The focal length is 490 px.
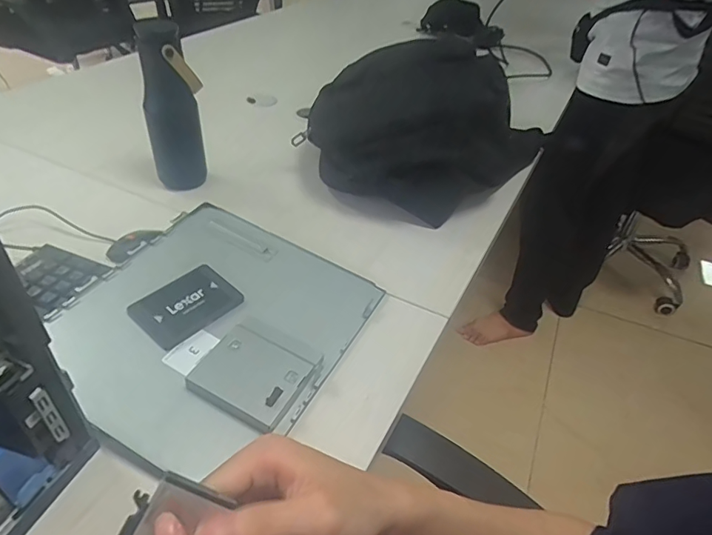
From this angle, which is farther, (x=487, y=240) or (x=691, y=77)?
(x=691, y=77)

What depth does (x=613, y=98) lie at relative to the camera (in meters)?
1.142

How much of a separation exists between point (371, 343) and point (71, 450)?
286mm

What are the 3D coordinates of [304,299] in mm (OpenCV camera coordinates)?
(-57, 36, 541)

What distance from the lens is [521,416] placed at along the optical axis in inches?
56.24

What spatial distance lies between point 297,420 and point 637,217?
1.691m

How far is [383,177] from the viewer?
0.655 m

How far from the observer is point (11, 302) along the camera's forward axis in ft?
1.010

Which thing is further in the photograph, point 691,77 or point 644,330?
point 644,330

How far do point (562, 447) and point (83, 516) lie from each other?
124.0cm

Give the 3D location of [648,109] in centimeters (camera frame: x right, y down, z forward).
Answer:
(70.2, -37.9, 116.6)

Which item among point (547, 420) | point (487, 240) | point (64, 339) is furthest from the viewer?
point (547, 420)

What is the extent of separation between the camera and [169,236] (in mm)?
585

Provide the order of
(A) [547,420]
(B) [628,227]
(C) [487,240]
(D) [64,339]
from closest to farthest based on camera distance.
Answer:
(D) [64,339] → (C) [487,240] → (A) [547,420] → (B) [628,227]

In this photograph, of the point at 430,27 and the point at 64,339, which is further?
the point at 430,27

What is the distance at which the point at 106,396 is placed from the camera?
43.7 cm

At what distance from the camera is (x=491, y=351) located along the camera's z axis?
1.544 m

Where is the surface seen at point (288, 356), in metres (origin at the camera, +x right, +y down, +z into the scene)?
(-0.067, 0.088, 0.478)

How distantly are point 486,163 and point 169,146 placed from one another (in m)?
0.460

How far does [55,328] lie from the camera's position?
0.473m

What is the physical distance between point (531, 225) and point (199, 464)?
1.342m

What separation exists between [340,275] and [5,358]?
1.118ft

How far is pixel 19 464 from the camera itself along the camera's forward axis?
354 mm
